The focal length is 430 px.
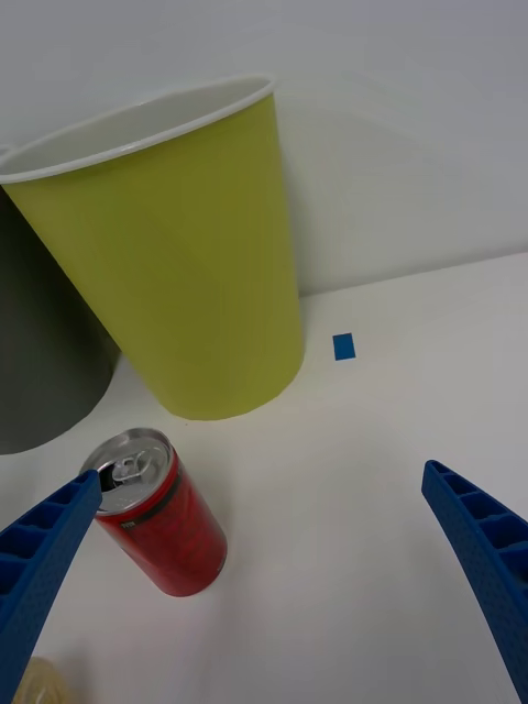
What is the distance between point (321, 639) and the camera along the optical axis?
0.763ft

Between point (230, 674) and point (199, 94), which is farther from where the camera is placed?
point (199, 94)

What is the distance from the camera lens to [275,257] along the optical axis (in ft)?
1.043

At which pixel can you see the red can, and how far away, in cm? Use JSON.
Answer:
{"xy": [156, 526], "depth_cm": 21.6}

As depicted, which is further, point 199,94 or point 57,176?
point 199,94

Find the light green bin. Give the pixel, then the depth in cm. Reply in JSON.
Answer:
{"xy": [175, 254], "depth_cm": 26.8}

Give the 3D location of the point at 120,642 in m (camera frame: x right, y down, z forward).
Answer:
(-0.085, 0.174, 0.255)

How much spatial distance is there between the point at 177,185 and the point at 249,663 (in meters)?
0.266

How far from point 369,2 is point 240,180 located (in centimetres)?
20.9

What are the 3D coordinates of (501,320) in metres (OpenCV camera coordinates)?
(0.216, -0.029, 0.388)

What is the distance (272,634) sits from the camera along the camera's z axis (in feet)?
0.788

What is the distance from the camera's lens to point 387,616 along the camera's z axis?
0.233m

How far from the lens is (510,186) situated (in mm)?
423

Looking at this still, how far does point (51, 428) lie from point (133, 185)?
0.880ft

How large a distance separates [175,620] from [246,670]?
0.053 meters

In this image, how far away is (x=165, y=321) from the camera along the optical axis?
11.97 inches

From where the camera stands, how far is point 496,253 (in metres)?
0.469

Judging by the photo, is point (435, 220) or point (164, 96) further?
point (435, 220)

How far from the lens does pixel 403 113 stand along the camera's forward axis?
0.383m
